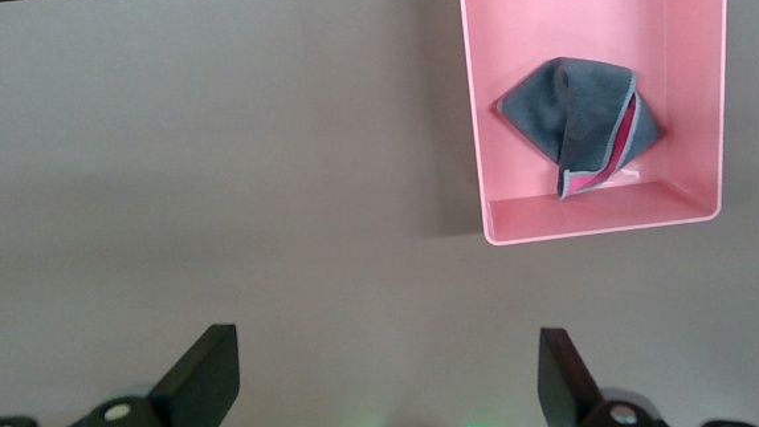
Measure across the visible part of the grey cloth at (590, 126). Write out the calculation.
True span ≈ 14.6 cm
Endpoints: (545, 62), (620, 167)
Span in the image = √((620 - 545)² + (167 - 62)²) = 129 px
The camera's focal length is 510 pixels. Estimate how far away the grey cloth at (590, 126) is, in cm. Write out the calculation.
Depth = focal length · true span / span in the image = 510 · 14.6 / 129 = 57.7 cm
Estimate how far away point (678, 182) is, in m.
0.59
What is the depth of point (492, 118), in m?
0.59
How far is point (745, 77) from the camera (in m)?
0.58
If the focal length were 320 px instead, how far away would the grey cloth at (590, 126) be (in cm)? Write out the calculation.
Depth = focal length · true span / span in the image = 320 · 14.6 / 129 = 36.2 cm
